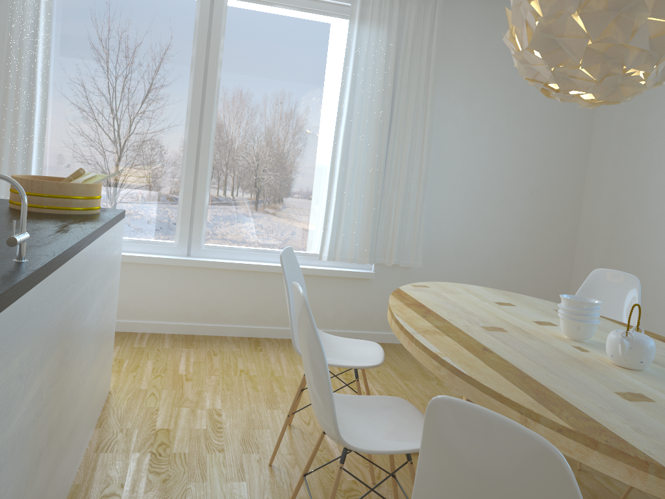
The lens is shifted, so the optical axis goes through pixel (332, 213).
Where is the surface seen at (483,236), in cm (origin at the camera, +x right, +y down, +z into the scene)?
(119, 19, 452)

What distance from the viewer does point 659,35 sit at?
69.8 inches

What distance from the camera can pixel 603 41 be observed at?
5.83ft

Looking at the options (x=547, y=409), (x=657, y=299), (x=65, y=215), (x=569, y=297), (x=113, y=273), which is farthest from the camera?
(x=657, y=299)

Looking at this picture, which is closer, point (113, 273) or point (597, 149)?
point (113, 273)

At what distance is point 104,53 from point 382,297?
2624mm

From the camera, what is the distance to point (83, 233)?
2.01 meters

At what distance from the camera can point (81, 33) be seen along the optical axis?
12.6 ft

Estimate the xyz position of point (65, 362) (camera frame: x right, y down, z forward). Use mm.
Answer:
(-840, 470, 1807)

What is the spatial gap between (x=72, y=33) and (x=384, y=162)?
2.29 m

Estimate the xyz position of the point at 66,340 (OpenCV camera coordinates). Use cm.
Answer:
(-83, 40, 180)

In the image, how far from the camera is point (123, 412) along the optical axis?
277cm

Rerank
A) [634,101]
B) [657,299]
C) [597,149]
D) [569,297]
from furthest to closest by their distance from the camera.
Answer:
[597,149] → [634,101] → [657,299] → [569,297]

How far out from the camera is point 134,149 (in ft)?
13.0

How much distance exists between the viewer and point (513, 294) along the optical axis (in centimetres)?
302

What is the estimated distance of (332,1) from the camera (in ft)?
13.5

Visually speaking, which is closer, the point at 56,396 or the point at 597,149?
the point at 56,396

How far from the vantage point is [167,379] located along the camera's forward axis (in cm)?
322

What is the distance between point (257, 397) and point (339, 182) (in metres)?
1.66

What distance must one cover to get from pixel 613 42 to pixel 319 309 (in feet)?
9.74

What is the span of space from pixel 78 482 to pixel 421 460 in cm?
162

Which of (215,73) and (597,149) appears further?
(597,149)

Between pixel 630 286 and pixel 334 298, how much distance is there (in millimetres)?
2025
